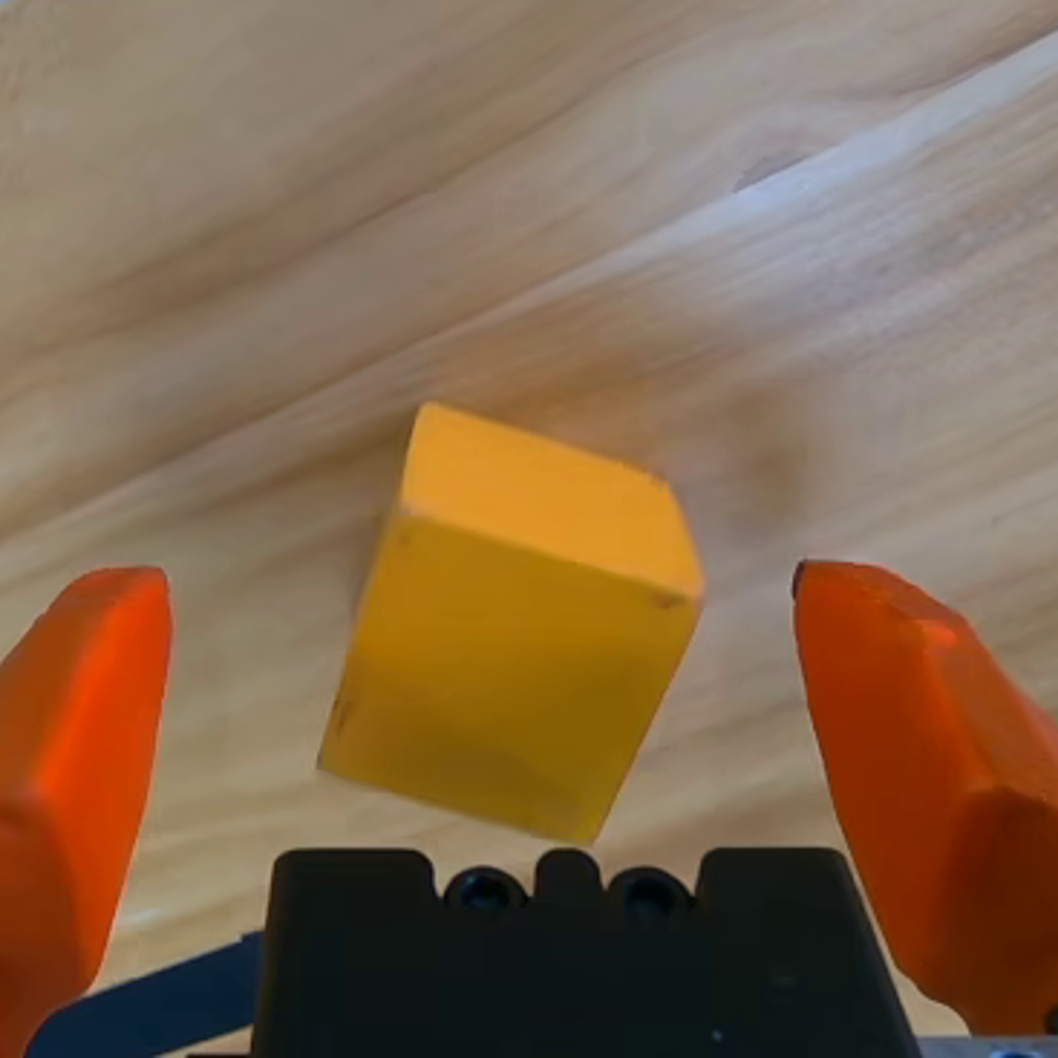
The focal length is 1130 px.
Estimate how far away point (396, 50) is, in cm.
14.7
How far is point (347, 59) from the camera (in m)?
0.15
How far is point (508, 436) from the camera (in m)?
0.16
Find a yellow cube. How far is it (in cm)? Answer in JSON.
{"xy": [531, 603], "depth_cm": 13.3}
